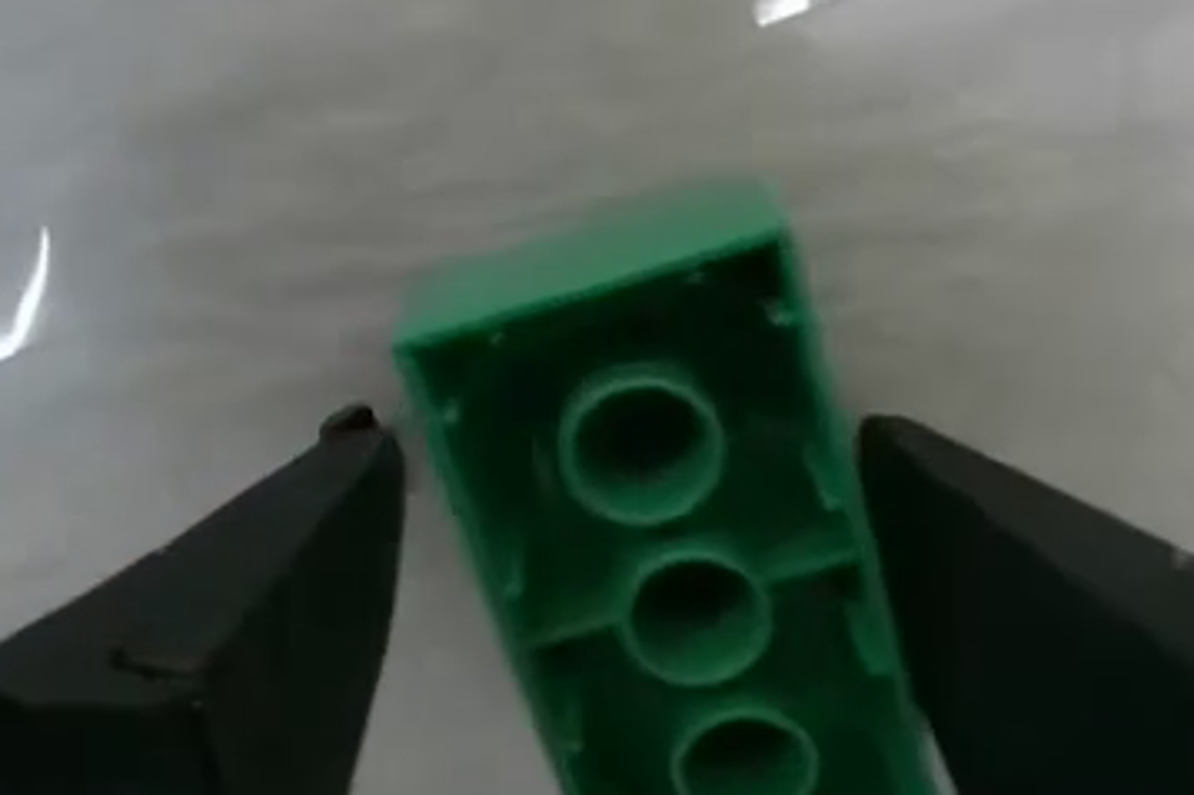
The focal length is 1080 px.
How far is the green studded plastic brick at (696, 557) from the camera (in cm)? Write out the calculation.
Actual size: about 3.0 cm
Edges: (496, 615), (860, 510)
Size in the image = sqrt((860 - 496)^2 + (615 - 510)^2) = 379 px
Depth = focal length * actual size / size in the image = 1080 * 3.0 / 379 = 8.5 cm
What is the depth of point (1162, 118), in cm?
9.6
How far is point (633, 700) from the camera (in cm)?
9.2
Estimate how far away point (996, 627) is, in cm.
8.1
